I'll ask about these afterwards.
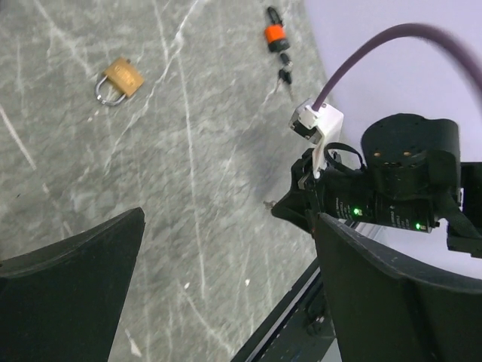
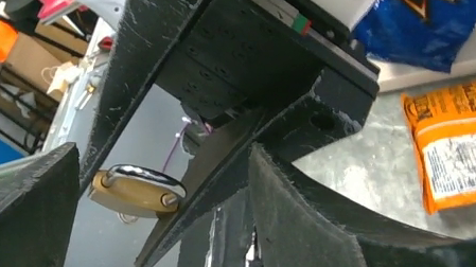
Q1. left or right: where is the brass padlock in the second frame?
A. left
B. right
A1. A

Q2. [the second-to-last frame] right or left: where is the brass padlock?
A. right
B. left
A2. B

